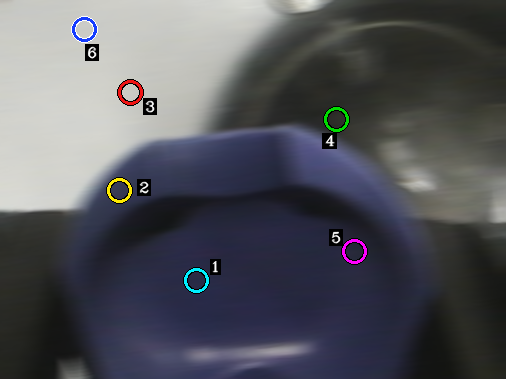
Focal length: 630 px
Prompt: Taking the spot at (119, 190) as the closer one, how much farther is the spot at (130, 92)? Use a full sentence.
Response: Along the viewing axis, the spot at (130, 92) lies beyond the spot at (119, 190) by 0.22 m.

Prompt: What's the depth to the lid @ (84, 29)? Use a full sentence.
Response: The range from the camera to the lid @ (84, 29) is 0.30 m.

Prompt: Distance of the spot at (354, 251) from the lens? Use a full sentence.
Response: As far as I can tell, the spot at (354, 251) is 0.09 m from the camera.

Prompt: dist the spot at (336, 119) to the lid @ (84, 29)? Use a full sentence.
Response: The spot at (336, 119) and the lid @ (84, 29) are 0.13 m apart.

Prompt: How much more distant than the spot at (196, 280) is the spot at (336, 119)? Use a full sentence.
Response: Behind the spot at (196, 280), at a greater camera distance, sits the spot at (336, 119), by 0.19 m.

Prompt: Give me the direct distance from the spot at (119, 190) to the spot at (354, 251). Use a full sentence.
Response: The straight-line distance between the spot at (119, 190) and the spot at (354, 251) is 0.03 m.

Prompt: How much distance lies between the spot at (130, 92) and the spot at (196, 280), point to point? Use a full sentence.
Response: Between the spot at (130, 92) and the spot at (196, 280), the distance is 0.23 m.

